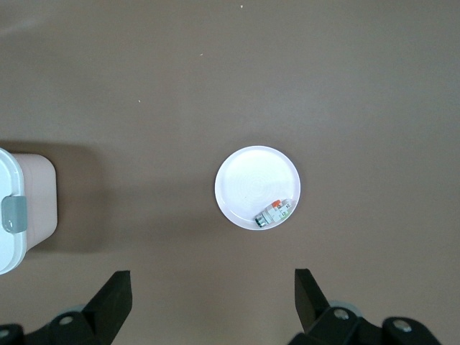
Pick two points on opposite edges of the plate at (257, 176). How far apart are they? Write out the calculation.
Actual span ≈ 18.4 cm
Edges: (215, 187), (300, 187)
Span in the image = 300 - 215 = 85 px
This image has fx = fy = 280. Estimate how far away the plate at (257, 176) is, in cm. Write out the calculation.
Depth = focal length * actual span / span in the image = 280 * 18.4 / 85 = 60.6 cm
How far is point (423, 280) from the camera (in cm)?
62.8
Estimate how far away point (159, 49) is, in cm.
59.2
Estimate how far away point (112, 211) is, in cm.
63.6
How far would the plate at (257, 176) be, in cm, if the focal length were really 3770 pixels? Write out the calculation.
Depth = focal length * actual span / span in the image = 3770 * 18.4 / 85 = 816.1 cm
